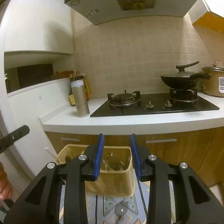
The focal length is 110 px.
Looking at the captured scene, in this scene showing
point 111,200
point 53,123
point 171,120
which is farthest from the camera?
point 53,123

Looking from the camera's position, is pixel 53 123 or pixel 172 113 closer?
pixel 172 113

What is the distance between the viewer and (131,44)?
2.581ft

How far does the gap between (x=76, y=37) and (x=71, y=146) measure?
1091 mm

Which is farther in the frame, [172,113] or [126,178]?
[172,113]

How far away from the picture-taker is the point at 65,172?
0.067 meters

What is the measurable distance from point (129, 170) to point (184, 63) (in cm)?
97.8

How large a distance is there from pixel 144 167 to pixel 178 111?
0.456 m

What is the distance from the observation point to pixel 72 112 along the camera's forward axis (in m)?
0.695

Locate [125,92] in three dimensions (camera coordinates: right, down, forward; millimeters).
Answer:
(101, -150, 799)

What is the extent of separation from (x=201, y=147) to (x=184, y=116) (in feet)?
0.744

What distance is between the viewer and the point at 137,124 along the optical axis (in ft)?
1.324

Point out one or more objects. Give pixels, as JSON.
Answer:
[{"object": "metal spoon", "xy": [120, 211]}, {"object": "thin pale stick", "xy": [51, 153]}]

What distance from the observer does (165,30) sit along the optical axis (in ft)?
2.119

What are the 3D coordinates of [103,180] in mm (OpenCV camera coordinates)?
(-20, 149, 196)

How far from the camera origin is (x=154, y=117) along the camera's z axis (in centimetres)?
42.3

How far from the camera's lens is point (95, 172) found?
69mm

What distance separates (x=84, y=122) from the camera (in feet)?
1.645
